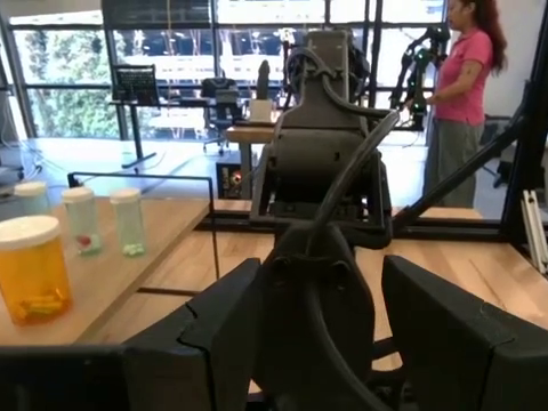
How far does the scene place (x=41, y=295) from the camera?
0.265 m

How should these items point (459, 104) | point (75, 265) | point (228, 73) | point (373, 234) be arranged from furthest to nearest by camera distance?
1. point (228, 73)
2. point (459, 104)
3. point (75, 265)
4. point (373, 234)

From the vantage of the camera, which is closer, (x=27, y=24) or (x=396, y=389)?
(x=396, y=389)

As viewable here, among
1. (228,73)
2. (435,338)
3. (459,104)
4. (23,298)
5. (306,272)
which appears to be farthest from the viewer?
(228,73)

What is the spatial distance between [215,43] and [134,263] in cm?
378.6

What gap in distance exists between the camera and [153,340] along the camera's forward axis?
0.198ft

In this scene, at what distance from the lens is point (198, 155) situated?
3.847m

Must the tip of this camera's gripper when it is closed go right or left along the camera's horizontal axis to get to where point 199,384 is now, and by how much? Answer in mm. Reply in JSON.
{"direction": "left", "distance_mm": 25}

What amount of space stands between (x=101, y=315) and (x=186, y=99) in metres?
3.739

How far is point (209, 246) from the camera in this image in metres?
0.705

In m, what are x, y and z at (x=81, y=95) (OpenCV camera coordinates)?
(-2.074, -1.188, 4.048)

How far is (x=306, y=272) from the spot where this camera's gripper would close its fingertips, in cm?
4.6

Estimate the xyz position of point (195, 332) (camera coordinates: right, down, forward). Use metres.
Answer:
(-0.013, 0.022, 0.063)

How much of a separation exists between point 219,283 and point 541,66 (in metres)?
0.721

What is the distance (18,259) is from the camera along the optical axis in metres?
0.243

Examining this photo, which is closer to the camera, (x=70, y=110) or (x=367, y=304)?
(x=367, y=304)

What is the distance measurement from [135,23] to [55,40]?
91.8cm

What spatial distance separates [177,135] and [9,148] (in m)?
1.698

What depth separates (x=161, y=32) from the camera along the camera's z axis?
3.759 metres

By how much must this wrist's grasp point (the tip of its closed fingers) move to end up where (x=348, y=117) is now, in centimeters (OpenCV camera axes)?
(3.1, -7.3, 11.0)

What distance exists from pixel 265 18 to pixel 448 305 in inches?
154.93

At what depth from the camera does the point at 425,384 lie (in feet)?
0.259

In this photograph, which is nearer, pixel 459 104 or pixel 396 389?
pixel 396 389

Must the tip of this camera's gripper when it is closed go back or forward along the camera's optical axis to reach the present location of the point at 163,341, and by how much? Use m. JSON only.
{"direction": "back", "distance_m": 0.049}

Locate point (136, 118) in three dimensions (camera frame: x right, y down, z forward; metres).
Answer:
(-1.429, -0.908, 3.894)

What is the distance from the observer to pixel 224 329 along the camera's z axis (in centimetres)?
6.7

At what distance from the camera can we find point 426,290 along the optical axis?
7.9 cm
